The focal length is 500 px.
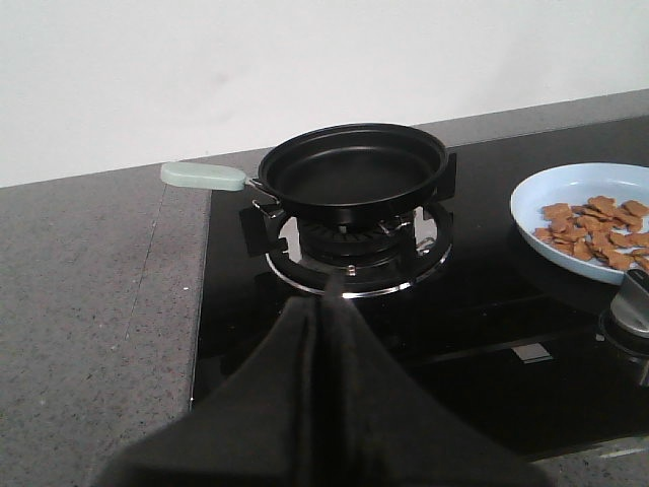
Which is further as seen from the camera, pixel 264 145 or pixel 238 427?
pixel 264 145

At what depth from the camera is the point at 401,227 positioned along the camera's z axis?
0.396 m

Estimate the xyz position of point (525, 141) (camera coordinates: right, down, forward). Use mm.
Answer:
(255, -101, 636)

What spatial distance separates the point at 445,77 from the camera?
2.295 ft

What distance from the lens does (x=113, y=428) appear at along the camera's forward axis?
332 mm

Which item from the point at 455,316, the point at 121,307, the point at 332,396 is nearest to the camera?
the point at 332,396

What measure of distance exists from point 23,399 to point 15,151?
41.5 centimetres

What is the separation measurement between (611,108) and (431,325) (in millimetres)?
521

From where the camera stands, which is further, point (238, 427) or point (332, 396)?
point (332, 396)

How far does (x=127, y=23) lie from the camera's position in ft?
1.973

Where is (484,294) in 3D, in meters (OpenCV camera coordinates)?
(0.128, 0.059, 0.402)

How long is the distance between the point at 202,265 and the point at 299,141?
0.154 m

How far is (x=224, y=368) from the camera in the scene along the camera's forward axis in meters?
0.363

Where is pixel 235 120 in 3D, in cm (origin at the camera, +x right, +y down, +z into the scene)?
(-12.3, -13.8, 68.4)

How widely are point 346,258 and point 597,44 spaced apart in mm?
542

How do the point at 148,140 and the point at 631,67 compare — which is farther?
the point at 631,67

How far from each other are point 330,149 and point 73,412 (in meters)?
0.312

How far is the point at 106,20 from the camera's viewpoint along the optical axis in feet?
1.955

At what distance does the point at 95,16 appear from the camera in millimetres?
592

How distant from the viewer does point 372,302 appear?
0.404 metres

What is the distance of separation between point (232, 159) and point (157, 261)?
0.233m

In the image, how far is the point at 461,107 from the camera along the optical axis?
0.728m

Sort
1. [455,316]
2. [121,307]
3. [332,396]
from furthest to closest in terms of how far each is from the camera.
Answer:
[121,307]
[455,316]
[332,396]
